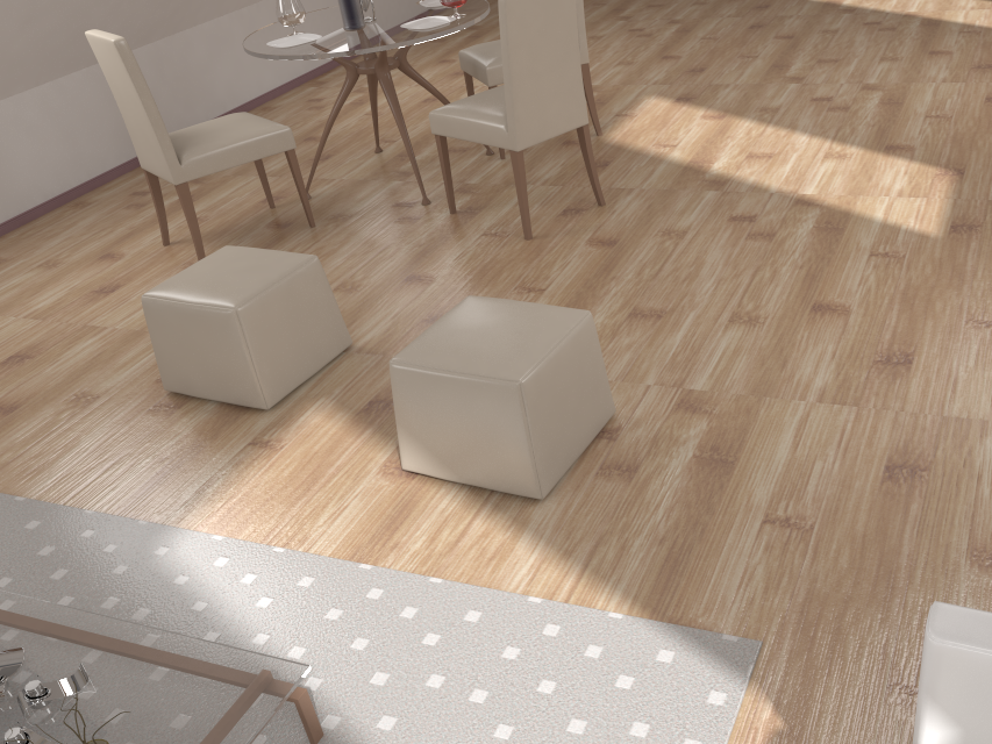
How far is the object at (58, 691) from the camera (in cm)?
220.3
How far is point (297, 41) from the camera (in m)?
4.737
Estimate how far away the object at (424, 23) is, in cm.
473.8
